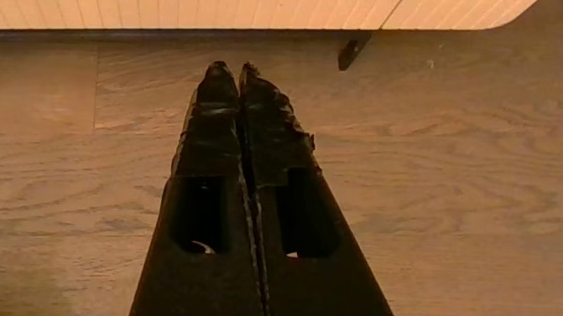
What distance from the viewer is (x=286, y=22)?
0.650 metres

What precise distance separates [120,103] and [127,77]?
4.3 centimetres

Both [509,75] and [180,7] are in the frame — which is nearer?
[180,7]

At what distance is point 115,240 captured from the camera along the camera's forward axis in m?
0.704

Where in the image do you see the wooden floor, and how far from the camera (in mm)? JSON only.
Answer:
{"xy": [484, 188], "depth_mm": 790}

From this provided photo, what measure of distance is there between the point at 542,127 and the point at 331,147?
0.303 meters

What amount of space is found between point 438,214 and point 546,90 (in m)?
0.262

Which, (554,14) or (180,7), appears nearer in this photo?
(180,7)

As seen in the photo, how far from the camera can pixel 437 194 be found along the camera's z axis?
776 mm

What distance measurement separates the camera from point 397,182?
0.772 metres

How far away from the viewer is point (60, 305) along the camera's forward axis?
2.193 feet

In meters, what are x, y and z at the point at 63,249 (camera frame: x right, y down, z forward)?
(-0.291, 0.124, 0.692)

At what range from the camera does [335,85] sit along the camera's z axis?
80.2 cm

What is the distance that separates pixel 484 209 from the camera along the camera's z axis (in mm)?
781

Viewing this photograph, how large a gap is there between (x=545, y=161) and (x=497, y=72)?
141 mm

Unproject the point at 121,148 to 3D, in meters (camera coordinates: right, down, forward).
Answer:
(-0.229, -0.012, 0.745)

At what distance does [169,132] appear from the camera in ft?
2.485
